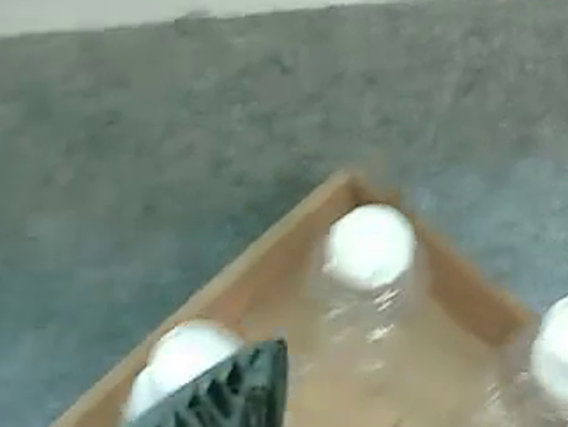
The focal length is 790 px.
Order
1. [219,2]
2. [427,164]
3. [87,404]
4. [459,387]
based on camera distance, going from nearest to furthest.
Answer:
[87,404] → [459,387] → [427,164] → [219,2]

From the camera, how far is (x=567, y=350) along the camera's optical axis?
180mm

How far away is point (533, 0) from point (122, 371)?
0.891 feet

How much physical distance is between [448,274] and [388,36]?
14.3cm

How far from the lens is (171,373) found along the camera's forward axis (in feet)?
0.585

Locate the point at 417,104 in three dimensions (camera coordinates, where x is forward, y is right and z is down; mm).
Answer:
(377, 64, -52)

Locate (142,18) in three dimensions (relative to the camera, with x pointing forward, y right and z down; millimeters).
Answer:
(406, -71, -98)

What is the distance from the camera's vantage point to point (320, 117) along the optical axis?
1.239ft

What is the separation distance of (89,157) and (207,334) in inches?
8.35

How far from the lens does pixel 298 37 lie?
1.308 feet

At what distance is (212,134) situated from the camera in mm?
378

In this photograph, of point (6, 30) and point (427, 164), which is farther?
point (6, 30)

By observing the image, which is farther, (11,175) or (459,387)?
(11,175)

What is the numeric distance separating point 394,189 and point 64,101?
16.4 cm

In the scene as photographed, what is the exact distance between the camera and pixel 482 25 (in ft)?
1.295

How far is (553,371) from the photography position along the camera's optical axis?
0.189m

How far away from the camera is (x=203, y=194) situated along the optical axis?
365mm

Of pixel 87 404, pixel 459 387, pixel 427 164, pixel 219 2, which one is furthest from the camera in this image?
pixel 219 2

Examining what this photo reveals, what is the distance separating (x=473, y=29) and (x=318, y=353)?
0.184m

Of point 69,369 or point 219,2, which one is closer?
point 69,369

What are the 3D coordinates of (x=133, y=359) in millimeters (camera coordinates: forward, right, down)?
(291, -54, 52)

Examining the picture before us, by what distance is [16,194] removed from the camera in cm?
37.2

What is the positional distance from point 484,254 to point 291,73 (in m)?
0.130
